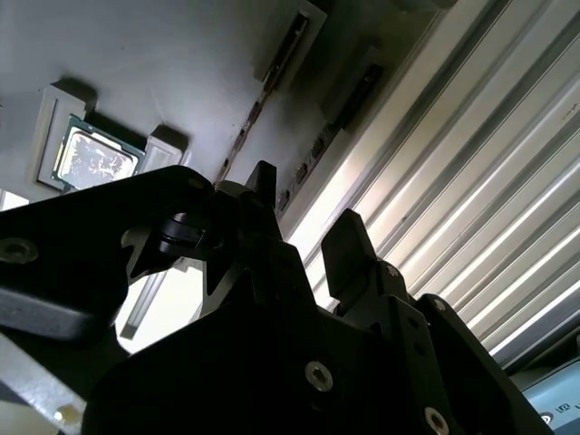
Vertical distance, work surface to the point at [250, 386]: 5.6 inches
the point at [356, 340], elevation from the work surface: 4.9 inches
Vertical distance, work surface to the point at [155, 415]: 5.9 inches
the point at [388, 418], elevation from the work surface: 5.7 inches
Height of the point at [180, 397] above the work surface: 5.7 inches
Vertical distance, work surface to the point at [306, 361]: 5.5 inches
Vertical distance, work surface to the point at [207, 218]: 3.6 inches
